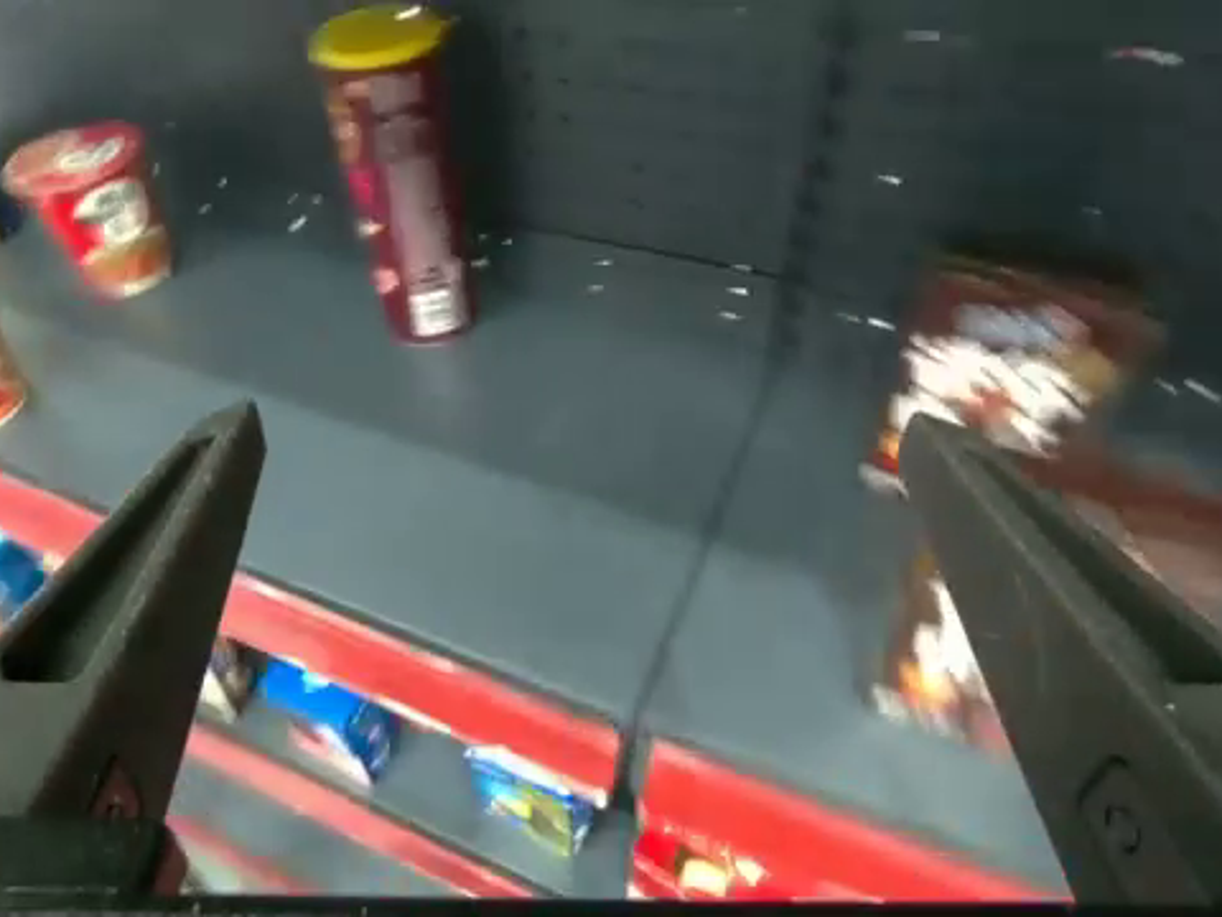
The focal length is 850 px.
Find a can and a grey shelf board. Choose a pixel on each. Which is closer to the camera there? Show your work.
Can: at (70, 174), depth ~ 60.4 cm
Grey shelf board: at (495, 467), depth ~ 52.7 cm
Comparison: 52.7 < 60.4
Closer: grey shelf board
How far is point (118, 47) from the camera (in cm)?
66.8
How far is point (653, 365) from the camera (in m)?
0.57
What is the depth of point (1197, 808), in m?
0.07
